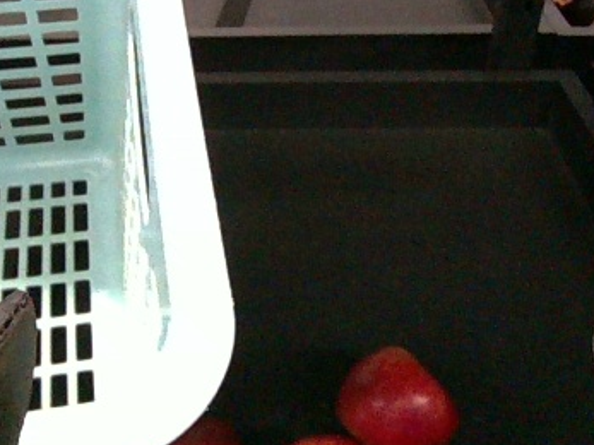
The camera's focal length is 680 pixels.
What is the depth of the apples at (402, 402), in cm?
44.4
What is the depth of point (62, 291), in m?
0.381
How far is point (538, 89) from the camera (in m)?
0.815
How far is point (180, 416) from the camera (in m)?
0.162
